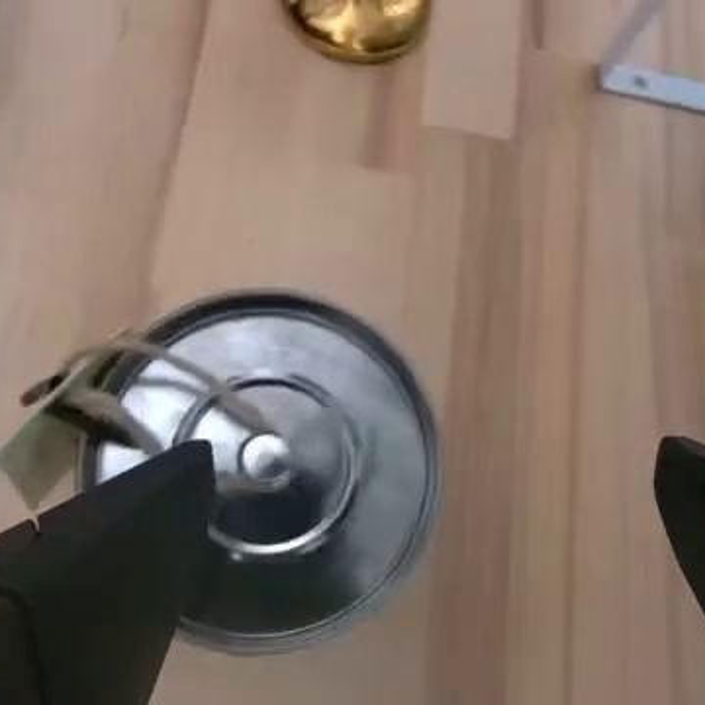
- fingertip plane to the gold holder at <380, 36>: 0.201 meters.
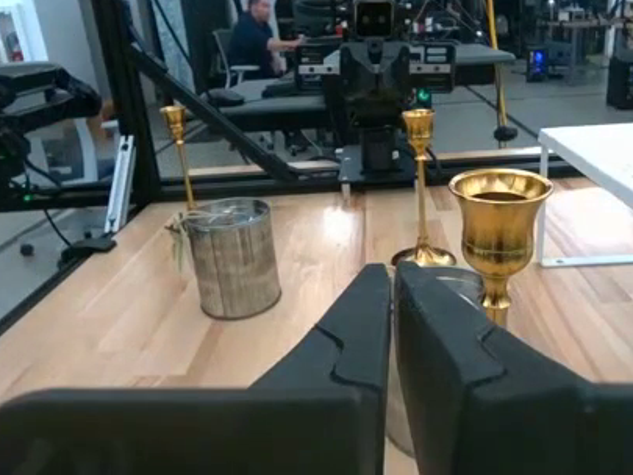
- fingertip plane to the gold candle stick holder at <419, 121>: 0.365 meters.
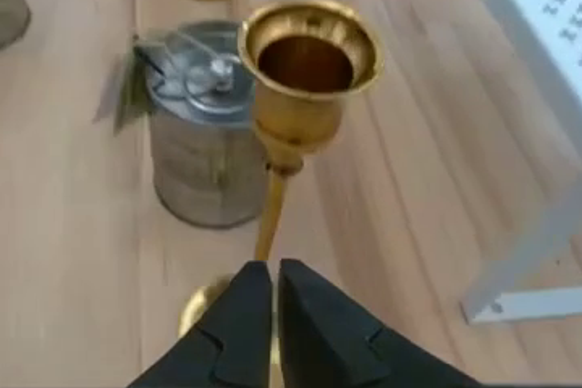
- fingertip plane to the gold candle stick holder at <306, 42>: 0.035 meters.
